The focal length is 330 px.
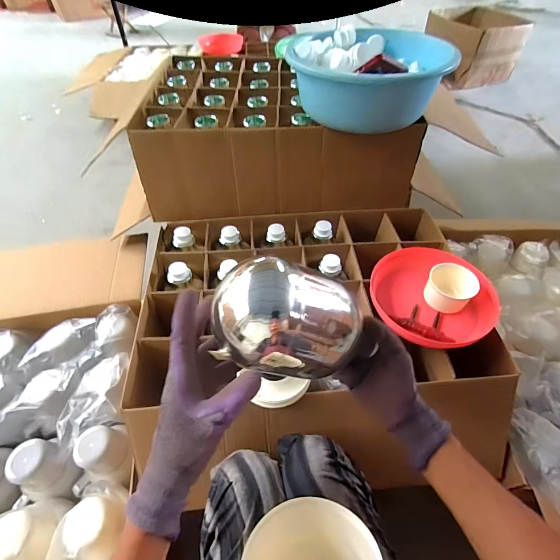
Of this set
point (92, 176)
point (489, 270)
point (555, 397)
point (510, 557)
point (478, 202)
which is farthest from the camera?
point (478, 202)

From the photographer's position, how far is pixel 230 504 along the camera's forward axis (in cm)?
40.2

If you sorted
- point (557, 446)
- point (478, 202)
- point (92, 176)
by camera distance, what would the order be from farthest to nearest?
point (478, 202), point (92, 176), point (557, 446)

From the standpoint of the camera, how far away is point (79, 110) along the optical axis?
2.115m

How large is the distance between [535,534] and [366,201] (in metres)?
0.696

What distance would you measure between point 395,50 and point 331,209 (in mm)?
397

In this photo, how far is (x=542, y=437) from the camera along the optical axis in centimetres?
58.7

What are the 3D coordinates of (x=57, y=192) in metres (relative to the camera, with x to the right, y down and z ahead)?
(-1.071, -0.420, 1.569)

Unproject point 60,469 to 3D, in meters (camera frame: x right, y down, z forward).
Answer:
(-0.443, 0.384, 0.660)

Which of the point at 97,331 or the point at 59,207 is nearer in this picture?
the point at 97,331

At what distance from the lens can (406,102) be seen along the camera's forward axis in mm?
646

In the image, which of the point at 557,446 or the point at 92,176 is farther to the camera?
the point at 92,176

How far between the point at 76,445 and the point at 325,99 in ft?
2.927

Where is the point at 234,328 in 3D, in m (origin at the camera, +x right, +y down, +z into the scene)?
(-0.041, 0.043, 0.290)

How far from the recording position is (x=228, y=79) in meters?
0.936

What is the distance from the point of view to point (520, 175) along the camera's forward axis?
5.295ft

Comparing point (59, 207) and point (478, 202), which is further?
point (478, 202)

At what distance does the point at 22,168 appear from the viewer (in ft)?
5.526

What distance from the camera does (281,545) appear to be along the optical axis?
35.0 centimetres

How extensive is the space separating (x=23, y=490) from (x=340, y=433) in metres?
0.665

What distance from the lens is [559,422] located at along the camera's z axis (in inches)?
26.21

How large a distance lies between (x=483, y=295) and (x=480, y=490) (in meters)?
0.428

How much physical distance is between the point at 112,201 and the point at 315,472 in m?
1.571
